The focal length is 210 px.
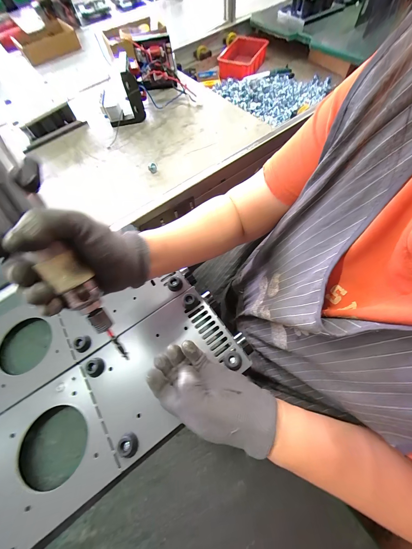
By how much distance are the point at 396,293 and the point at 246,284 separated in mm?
279

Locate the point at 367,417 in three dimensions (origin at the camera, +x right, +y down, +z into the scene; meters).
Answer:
(0.166, 0.147, 0.218)

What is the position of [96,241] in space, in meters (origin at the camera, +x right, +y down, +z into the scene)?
(-0.095, -0.028, 0.185)

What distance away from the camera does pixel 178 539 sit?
0.774ft

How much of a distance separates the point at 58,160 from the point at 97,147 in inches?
4.51

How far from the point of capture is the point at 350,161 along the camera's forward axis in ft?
0.624

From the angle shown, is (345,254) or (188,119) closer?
(345,254)

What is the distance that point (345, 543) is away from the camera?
8.86 inches

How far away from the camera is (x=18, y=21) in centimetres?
110.9

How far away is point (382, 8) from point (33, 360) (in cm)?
134.0

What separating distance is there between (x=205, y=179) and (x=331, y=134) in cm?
33.0

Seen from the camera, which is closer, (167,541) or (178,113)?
(167,541)

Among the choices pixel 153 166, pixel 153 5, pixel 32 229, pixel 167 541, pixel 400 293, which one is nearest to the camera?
pixel 32 229

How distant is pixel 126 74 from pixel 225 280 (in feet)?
1.815

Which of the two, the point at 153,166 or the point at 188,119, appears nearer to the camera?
the point at 153,166

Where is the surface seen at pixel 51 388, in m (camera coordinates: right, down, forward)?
(-0.219, 0.162, 0.300)

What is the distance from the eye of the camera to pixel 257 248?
1.500 ft

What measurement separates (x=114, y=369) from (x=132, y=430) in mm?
82

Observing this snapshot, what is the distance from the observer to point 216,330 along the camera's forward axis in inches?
12.64

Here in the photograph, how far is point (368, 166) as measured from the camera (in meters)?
0.178

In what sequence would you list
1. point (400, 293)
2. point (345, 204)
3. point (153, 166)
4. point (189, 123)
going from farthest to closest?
point (189, 123), point (153, 166), point (345, 204), point (400, 293)

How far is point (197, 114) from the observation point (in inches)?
23.66

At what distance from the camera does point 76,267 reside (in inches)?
7.36
